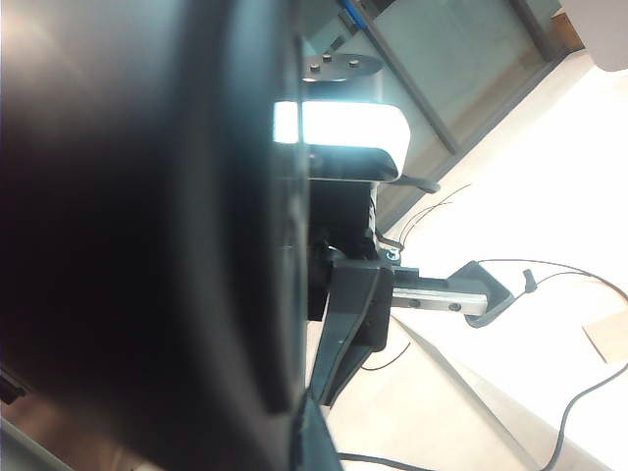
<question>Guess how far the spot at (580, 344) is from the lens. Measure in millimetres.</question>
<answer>around 506 mm</answer>
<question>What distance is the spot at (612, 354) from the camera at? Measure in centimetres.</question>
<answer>around 46.9 cm</answer>
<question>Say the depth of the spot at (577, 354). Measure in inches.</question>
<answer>around 19.7 in</answer>
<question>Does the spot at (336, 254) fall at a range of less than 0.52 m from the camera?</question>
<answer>yes</answer>
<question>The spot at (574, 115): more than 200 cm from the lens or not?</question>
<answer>no</answer>
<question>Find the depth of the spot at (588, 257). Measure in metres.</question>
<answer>around 0.598 m</answer>
